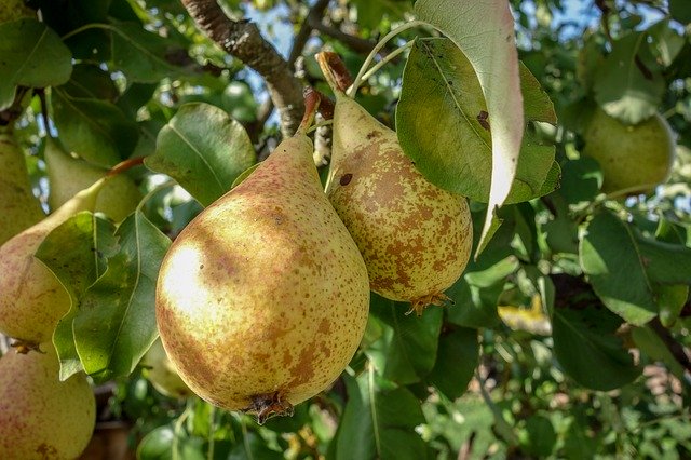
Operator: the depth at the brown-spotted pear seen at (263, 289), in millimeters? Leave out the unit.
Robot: 302
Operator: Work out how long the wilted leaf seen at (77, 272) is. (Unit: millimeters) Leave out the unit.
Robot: 65
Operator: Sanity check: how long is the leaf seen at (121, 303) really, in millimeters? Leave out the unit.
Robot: 62
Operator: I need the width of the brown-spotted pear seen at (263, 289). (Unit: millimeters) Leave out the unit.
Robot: 63
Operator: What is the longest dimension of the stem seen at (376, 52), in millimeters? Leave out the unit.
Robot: 37
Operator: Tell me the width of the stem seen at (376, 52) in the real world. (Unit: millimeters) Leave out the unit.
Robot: 2
